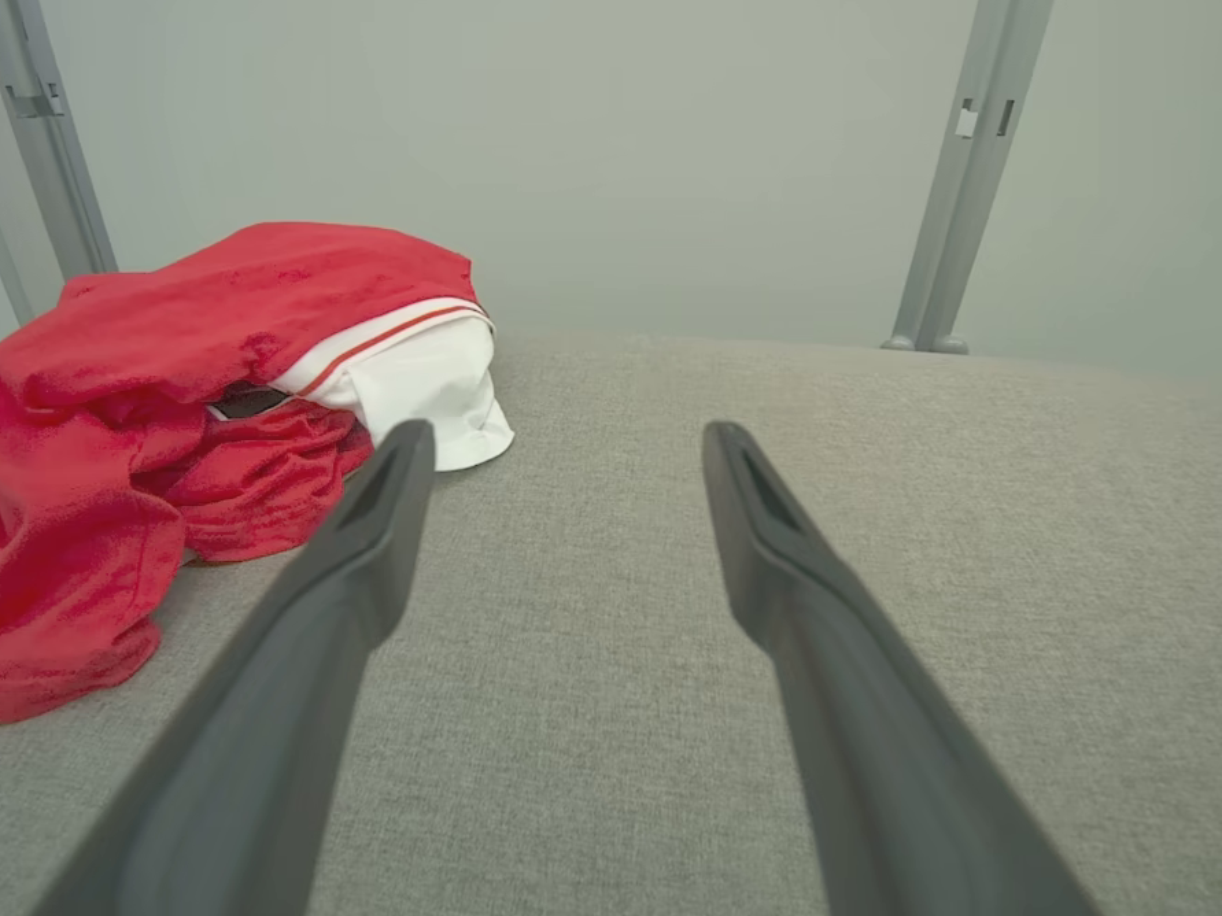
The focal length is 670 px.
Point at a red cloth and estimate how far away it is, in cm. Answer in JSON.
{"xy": [120, 480], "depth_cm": 22.5}
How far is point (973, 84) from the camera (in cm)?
63.8
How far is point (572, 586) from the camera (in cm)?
25.5
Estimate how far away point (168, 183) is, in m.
0.708
